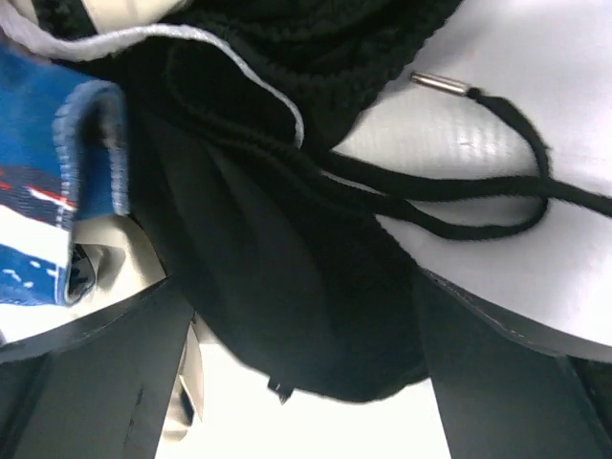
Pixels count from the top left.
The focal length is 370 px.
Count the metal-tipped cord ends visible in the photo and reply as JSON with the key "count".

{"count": 1}

Distance from the cloth seen at [277, 277] to the surface at [222, 65]? In centimeters, please. No need to be exact.

about 8 centimetres

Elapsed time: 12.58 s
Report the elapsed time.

The elapsed time is 12.58 s.

Tell which is farther away: the surface at [436, 196] or the surface at [589, 204].

the surface at [436, 196]

I need to know if the cloth seen at [277, 277] is closer than 7 centimetres to the camera. Return a boolean.

false

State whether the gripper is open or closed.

The gripper is open.

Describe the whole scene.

A close-up view shows a bunched piece of black fabric with a black drawstring on a pale, shiny surface. Blue patterned fabric with white and red parts and some cream-coloured material lie on the left. Two dark gripper fingers reach in from the bottom corners.

